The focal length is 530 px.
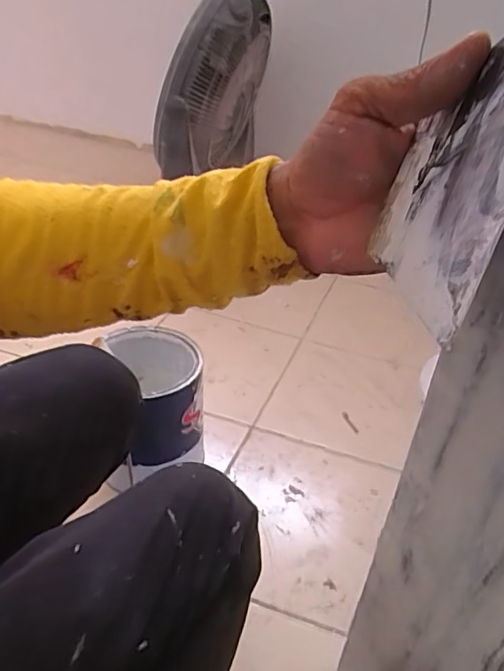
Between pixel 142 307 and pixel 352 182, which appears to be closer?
pixel 352 182

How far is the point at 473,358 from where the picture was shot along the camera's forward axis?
29.6cm

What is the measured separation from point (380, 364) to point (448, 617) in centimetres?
82.7

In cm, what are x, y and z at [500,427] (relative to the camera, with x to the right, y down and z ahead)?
(14.0, 5.2, 28.3)

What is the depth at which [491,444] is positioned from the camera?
291 millimetres

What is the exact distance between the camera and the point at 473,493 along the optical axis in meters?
0.32

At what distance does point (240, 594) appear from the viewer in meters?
0.42

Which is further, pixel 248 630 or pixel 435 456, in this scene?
pixel 248 630

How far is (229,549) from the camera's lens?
0.41 metres

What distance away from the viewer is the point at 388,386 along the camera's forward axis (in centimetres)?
109.3

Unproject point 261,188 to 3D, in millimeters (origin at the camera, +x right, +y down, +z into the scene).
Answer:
(6, -76, 282)

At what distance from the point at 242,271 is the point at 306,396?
78.3cm

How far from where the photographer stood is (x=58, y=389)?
508 millimetres

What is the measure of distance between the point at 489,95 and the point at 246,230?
0.13m

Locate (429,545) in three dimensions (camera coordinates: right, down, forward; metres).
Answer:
(0.131, 0.156, 0.369)

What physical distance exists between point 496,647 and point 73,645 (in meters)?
0.27

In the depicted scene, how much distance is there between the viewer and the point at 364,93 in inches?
9.78

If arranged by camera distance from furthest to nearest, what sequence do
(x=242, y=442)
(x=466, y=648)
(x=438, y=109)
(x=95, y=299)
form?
(x=242, y=442) → (x=466, y=648) → (x=95, y=299) → (x=438, y=109)

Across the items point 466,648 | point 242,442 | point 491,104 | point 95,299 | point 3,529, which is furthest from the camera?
point 242,442

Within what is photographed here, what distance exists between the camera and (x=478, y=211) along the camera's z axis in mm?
196

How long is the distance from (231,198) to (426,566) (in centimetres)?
29.8

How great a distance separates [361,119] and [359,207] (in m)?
0.04

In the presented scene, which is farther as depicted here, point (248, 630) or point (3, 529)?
point (248, 630)
